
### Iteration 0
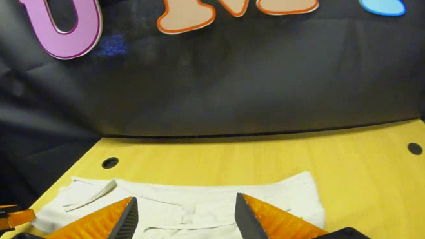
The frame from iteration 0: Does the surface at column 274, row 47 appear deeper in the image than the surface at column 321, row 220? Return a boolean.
true

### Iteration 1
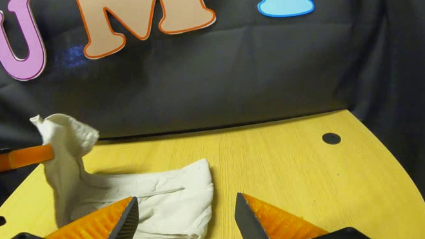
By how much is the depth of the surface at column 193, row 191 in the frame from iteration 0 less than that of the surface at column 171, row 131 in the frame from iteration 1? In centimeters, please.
24.5
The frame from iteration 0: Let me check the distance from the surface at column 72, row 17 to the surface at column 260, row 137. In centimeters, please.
59.7
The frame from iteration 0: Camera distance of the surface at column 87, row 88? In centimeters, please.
47.7
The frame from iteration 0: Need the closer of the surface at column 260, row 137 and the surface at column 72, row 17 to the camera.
surface at column 72, row 17
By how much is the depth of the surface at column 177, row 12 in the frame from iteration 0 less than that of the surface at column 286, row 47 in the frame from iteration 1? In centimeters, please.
14.5
